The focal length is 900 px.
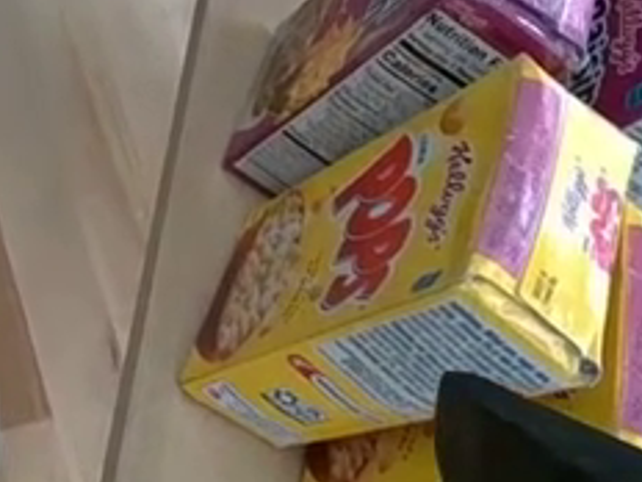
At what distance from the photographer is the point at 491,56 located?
0.828 feet

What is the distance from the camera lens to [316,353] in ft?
0.769

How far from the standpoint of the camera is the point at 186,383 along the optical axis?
28.0 cm

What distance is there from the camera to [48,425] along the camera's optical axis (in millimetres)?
405

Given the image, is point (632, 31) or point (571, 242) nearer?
point (571, 242)

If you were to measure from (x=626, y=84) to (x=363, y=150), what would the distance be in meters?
0.078

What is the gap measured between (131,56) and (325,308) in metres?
0.311

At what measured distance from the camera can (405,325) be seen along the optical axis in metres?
0.213

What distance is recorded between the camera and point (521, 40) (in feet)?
0.808

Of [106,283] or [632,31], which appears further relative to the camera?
[106,283]

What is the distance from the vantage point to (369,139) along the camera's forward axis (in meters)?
0.286

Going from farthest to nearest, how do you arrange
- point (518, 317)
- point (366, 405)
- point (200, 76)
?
point (200, 76), point (366, 405), point (518, 317)

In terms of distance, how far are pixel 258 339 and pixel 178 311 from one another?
0.049m

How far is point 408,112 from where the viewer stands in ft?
0.900

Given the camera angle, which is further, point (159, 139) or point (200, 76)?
point (159, 139)

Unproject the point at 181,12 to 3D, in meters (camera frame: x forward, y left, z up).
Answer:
(0.533, 0.084, 0.137)

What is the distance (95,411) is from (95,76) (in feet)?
0.606

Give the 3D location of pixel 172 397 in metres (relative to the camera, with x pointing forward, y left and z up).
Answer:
(0.285, 0.048, -0.050)

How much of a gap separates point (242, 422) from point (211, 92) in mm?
124

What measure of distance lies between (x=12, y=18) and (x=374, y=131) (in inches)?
10.62

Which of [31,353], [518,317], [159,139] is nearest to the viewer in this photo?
[518,317]

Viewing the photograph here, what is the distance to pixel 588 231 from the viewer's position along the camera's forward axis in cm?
22.1

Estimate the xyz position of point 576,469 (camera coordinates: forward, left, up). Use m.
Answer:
(0.083, -0.022, -0.020)
